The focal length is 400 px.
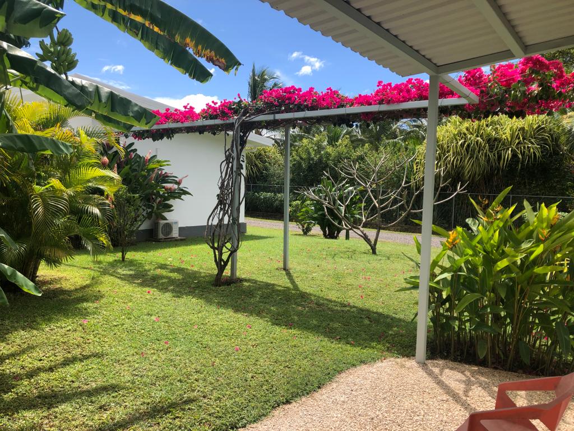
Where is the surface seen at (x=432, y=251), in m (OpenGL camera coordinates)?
(3.82, -0.93, -10.59)

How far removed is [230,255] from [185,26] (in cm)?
369

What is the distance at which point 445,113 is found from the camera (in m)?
5.71

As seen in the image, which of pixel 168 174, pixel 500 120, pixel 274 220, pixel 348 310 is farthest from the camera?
pixel 274 220

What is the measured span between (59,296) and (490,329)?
210 inches

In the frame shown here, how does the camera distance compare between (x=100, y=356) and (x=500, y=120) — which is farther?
(x=500, y=120)

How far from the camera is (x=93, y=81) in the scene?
955 cm

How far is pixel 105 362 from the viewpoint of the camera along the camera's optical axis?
11.9 feet

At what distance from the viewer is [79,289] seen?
6.01 m

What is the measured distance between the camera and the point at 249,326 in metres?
4.78

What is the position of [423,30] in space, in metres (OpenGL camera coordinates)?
(1.05, 1.42, -3.10)

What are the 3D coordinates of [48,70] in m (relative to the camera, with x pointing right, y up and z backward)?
(-2.17, 1.32, -3.68)

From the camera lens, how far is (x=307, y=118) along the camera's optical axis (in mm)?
6691

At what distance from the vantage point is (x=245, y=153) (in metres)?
15.6

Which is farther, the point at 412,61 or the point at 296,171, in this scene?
the point at 296,171

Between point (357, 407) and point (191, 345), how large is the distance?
6.14ft

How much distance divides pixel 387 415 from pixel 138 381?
1970 mm

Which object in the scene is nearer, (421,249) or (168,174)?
(421,249)

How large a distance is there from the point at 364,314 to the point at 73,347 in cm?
350

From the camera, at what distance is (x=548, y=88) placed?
451 centimetres

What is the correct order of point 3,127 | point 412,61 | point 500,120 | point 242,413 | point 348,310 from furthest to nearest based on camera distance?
point 500,120, point 348,310, point 3,127, point 412,61, point 242,413

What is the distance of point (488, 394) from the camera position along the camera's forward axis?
3156mm

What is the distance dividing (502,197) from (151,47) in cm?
403
